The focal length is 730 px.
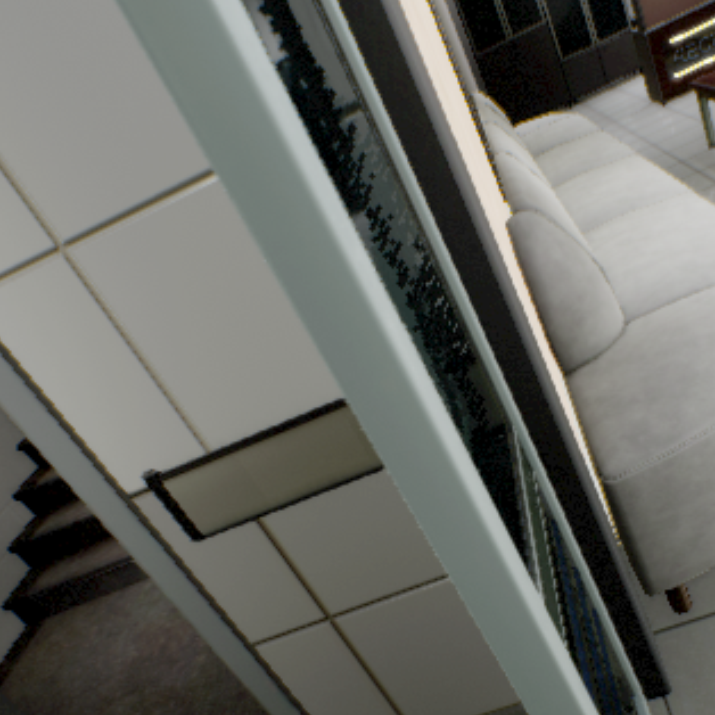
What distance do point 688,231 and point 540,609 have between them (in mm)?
2455

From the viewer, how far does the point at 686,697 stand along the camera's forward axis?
171 centimetres

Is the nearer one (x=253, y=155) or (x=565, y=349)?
(x=253, y=155)

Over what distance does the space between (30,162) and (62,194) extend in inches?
2.6

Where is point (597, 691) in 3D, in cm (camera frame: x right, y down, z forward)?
(44, 61, 120)

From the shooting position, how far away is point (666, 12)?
8.11 m

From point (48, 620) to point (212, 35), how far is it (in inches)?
165

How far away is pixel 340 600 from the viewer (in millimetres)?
1770

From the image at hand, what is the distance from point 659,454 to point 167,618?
8.55ft

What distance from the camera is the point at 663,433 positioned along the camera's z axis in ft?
5.87

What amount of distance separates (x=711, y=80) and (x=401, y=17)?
17.4ft

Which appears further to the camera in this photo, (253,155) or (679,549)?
(679,549)

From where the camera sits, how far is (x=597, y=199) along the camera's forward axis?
152 inches

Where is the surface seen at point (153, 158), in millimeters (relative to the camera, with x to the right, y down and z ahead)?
(-336, -326, 1431)

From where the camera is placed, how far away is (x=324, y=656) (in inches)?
72.8

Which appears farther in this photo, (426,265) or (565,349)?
(565,349)

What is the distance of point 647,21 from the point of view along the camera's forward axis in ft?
26.8

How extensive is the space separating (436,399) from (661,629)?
1.64m

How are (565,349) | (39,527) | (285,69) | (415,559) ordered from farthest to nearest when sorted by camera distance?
(39,527) > (565,349) > (415,559) > (285,69)

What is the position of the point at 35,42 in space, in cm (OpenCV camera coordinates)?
(-50, -48, 139)

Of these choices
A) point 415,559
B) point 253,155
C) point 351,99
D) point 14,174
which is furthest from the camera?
point 415,559

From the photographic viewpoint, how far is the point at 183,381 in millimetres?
1589

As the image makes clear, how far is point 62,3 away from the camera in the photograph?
1.36 meters
